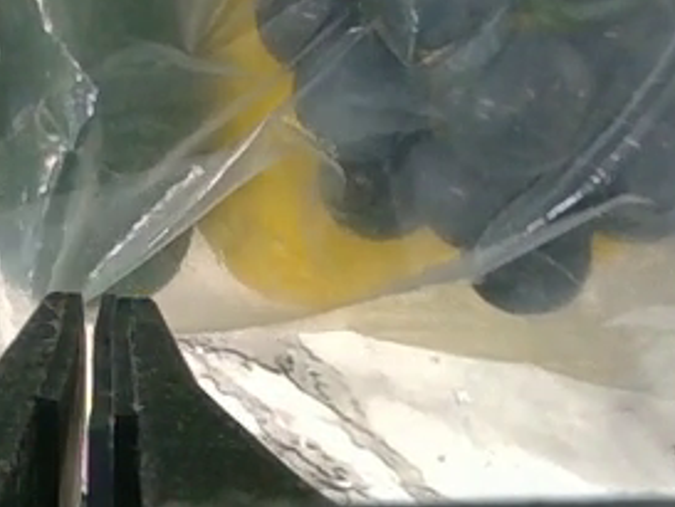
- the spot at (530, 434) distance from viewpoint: 24 centimeters.
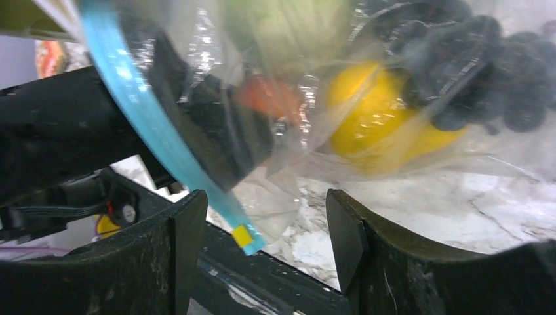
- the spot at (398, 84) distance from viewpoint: 14 centimeters.
